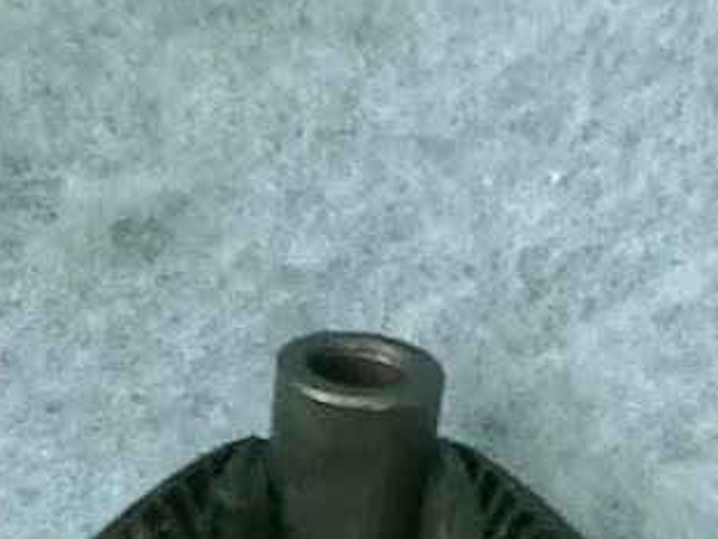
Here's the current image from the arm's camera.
Q1. the depth at the surface at (442,133)?
A1. Around 0.135 m.

Q2. the depth at the surface at (665,89)?
A2. Around 0.129 m.

Q3. the depth at the surface at (635,321)?
A3. Around 0.133 m.

Q4. the depth at the surface at (582,245)?
A4. Around 0.133 m.

Q5. the depth at the surface at (640,94)?
A5. Around 0.130 m.

Q6. the depth at the surface at (593,303)?
A6. Around 0.134 m.

Q7. How much distance lies between the surface at (665,89) and the surface at (442,133), point to point?
A7. Around 0.028 m, point to point.

